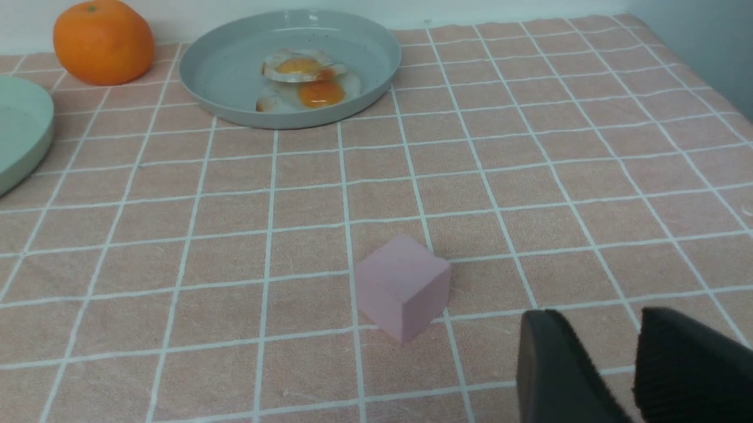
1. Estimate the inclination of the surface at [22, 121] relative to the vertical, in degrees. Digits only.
79
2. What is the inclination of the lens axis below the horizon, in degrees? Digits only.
43
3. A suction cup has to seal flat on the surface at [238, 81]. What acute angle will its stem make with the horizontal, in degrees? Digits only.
90
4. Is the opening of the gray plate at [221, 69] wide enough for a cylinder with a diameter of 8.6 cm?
yep
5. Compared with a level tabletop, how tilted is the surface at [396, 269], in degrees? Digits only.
1
